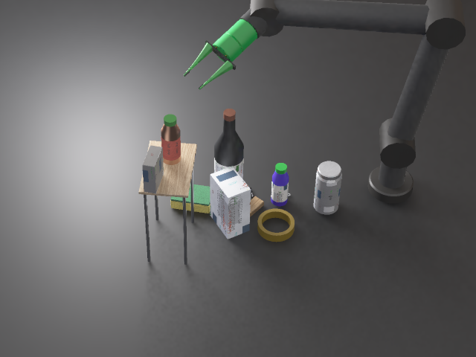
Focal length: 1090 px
Range to the box at (230, 202)?
[A] 2.7 m [B] 5.8 m [C] 12.2 m [D] 1.3 m
[A] 2.7 m

Range to the bottle at (280, 185)?
[A] 1.1 m [B] 2.8 m [C] 1.8 m [D] 0.7 m
[B] 2.8 m

Range to the spot at (250, 10)?
[A] 5.8 m [B] 2.8 m
[B] 2.8 m

Range to the spot at (48, 207)?
[A] 1.5 m [B] 2.1 m [C] 1.0 m [D] 2.9 m
[D] 2.9 m

Range to the spot at (327, 201)?
[A] 2.8 m [B] 10.3 m [C] 19.7 m [D] 5.4 m
[A] 2.8 m

Range to the spot at (277, 38)?
[A] 3.4 m [B] 6.4 m
[A] 3.4 m

The bottle at (280, 185) to the box at (230, 202), how far? A rough figure will do.
0.2 m

Distance from the spot at (210, 50) to the spot at (442, 321)?
[A] 1.9 m [B] 0.4 m [C] 0.9 m
[C] 0.9 m

